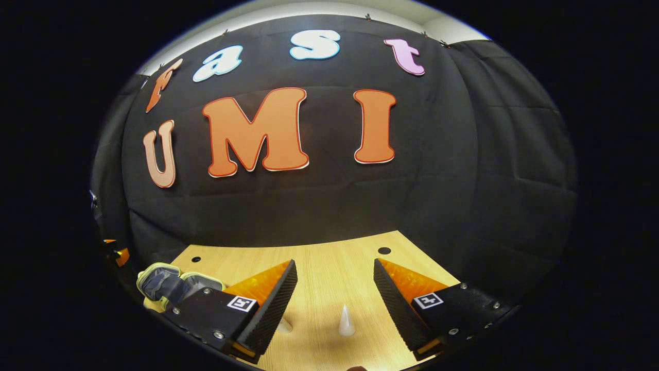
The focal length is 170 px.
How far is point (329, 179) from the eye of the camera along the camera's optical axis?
1.871 ft

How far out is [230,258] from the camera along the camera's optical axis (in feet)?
1.803

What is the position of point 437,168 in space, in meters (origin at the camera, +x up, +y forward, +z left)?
(0.110, 0.627, -0.484)

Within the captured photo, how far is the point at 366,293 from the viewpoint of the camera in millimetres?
379

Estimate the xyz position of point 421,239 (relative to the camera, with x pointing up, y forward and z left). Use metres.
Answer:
(-0.286, 0.708, -0.464)

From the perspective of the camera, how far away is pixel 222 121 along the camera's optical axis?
16.68 inches

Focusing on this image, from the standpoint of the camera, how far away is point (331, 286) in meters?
0.421

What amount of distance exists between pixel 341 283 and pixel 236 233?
462 mm

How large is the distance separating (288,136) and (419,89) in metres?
0.612

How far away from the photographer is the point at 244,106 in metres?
0.427

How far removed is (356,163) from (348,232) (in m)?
0.322

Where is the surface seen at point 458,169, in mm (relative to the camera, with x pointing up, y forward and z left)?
(103, 561, -568)

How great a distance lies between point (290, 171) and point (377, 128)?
0.356 meters

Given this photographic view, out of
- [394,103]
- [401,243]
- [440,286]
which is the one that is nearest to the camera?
[440,286]

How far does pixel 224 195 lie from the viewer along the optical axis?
0.514 meters

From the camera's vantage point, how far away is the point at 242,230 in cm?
58.3

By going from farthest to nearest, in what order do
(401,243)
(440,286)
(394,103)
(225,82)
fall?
1. (401,243)
2. (394,103)
3. (225,82)
4. (440,286)

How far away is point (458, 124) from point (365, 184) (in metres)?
0.547

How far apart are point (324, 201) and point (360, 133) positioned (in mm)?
301

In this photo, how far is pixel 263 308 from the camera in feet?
0.214

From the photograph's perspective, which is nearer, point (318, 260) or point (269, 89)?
point (269, 89)

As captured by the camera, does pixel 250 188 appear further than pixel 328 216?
No
